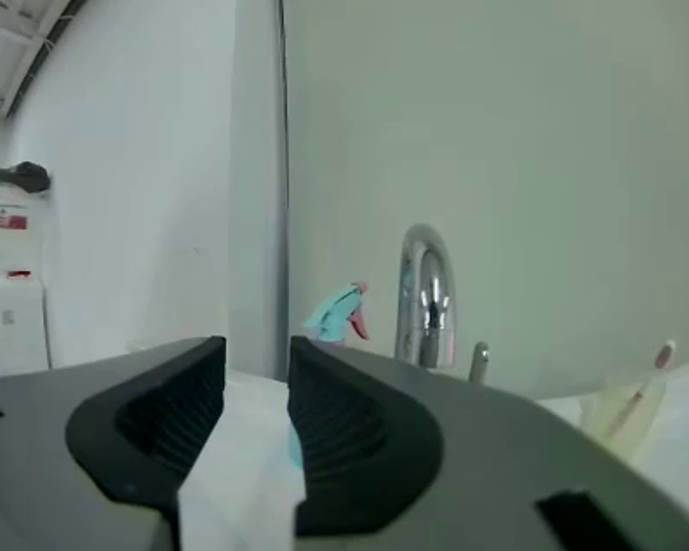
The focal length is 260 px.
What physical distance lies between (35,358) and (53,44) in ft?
8.147

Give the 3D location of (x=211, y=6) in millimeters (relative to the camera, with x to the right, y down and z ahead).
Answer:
(-256, -593, 334)

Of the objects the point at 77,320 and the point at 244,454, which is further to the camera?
the point at 77,320

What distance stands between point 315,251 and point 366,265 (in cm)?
10.0

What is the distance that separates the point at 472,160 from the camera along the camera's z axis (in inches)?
16.81

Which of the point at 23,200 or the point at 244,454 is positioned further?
the point at 23,200

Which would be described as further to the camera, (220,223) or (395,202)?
(395,202)

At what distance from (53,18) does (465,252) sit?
8.947 ft

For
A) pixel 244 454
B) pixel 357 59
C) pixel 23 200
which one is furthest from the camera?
pixel 23 200

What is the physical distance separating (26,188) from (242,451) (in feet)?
4.067

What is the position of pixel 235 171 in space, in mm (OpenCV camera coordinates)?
(-174, -169, 380)

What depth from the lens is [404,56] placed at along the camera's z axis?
1.379 feet

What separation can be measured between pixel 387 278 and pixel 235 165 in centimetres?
32.9

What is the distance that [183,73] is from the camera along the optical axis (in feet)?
1.217

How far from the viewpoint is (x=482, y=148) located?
42.0 cm

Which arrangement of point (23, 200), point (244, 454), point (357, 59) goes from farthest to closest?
point (23, 200) > point (357, 59) > point (244, 454)

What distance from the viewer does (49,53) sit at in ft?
2.386

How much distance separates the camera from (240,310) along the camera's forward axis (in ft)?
1.389

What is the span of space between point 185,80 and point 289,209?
361mm

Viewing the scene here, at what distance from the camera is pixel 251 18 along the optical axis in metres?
0.371

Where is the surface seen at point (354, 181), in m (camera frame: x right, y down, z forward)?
(0.023, -0.173, 0.478)

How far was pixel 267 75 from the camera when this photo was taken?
445mm

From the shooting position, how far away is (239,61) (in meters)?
0.355
